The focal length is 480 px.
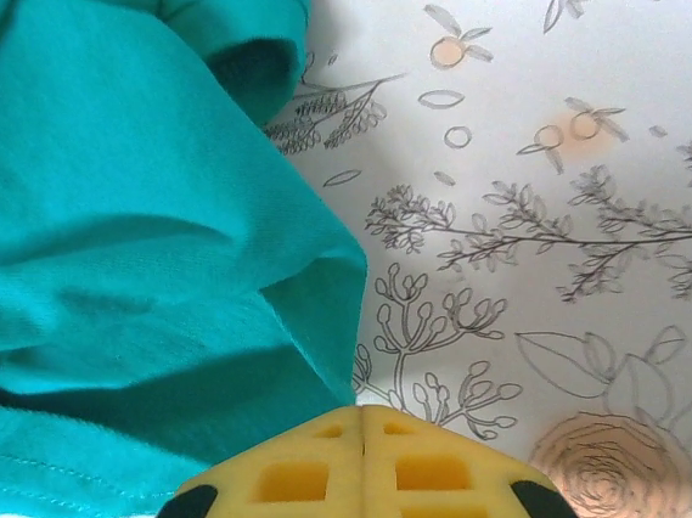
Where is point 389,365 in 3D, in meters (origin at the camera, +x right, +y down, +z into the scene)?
(0.012, 0.029, 0.132)

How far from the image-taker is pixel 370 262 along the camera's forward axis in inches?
5.20

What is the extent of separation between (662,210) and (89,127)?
0.132 m

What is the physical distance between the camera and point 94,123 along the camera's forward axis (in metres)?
0.096

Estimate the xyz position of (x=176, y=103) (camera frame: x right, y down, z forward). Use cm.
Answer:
(-3.5, -3.2, 9.8)

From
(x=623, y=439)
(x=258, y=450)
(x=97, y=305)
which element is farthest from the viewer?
(x=623, y=439)

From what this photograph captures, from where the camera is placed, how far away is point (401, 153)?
0.421 ft

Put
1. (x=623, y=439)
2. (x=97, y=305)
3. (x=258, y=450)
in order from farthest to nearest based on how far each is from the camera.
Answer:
(x=623, y=439), (x=97, y=305), (x=258, y=450)

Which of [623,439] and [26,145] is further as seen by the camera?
[623,439]

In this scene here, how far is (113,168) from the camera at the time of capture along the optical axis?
0.096 meters

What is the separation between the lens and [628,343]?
0.118 metres

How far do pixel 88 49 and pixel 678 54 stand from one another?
13.5 cm

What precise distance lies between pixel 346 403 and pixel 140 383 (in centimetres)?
5.0

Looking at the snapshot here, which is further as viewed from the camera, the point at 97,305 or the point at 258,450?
the point at 97,305

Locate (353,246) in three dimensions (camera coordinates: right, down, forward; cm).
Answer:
(0.2, -0.3, 11.3)

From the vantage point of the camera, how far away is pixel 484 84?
12.2 cm

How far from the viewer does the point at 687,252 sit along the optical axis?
0.114 meters

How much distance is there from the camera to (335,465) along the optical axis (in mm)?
70

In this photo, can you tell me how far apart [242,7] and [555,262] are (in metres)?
0.102

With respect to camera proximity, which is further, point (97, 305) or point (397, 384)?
point (397, 384)

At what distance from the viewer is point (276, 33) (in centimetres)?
11.5

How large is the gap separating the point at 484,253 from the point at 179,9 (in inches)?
4.02

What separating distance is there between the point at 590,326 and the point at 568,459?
1.39 inches
